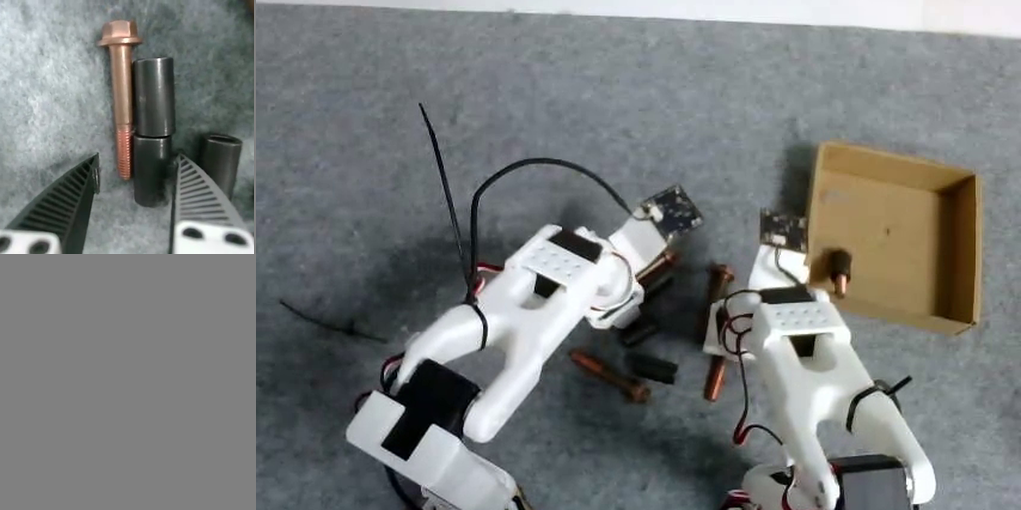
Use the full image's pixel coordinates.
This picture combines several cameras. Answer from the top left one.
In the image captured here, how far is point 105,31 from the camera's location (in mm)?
101

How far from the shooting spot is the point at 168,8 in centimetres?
10.7

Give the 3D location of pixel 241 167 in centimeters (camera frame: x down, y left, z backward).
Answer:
(1.9, -5.4, -11.8)

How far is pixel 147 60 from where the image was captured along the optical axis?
0.100 meters

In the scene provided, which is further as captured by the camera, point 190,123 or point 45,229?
point 190,123

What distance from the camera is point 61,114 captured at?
0.401 ft

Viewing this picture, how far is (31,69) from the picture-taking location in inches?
4.70

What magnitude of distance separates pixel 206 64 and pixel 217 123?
0.028 meters

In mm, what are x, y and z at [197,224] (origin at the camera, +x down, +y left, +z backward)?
(31, -23, -78)

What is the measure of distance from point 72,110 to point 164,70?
50mm

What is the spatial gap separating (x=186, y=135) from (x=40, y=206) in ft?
0.239

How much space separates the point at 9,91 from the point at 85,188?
0.219 ft

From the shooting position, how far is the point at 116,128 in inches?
4.55

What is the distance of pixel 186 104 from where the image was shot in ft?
0.377

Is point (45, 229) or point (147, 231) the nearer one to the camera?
point (45, 229)

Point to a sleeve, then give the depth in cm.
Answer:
(152, 177), 10.9 cm

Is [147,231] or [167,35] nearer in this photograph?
[167,35]

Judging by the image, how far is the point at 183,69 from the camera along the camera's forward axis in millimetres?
112
